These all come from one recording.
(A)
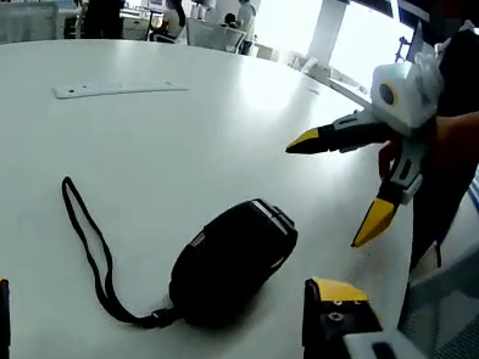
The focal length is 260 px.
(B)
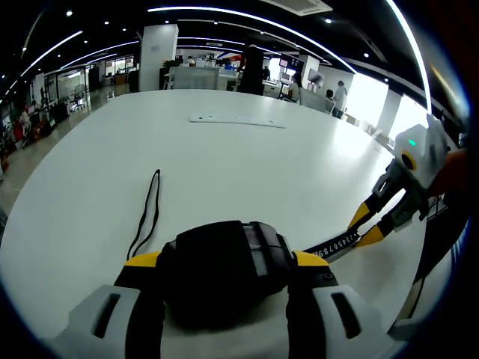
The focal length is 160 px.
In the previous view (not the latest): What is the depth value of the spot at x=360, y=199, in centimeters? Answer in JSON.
{"value_cm": 43.0}
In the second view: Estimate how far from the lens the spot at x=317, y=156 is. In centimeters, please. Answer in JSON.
{"value_cm": 35.6}
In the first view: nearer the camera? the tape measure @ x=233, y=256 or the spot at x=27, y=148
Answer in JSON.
{"value": "tape measure @ x=233, y=256"}
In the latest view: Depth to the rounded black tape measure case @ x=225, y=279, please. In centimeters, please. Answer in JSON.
{"value_cm": 6.2}
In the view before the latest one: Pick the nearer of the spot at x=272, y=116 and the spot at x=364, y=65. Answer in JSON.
{"value": "spot at x=272, y=116"}
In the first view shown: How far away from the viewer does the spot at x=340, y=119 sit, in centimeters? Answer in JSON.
{"value_cm": 30.5}
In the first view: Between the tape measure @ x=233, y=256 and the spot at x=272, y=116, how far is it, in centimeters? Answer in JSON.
{"value_cm": 51.9}
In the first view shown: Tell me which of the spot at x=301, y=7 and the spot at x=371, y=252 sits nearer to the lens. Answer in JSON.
{"value": "spot at x=371, y=252"}
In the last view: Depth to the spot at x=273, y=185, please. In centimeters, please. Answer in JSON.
{"value_cm": 23.9}
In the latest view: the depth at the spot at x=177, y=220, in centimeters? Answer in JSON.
{"value_cm": 16.5}
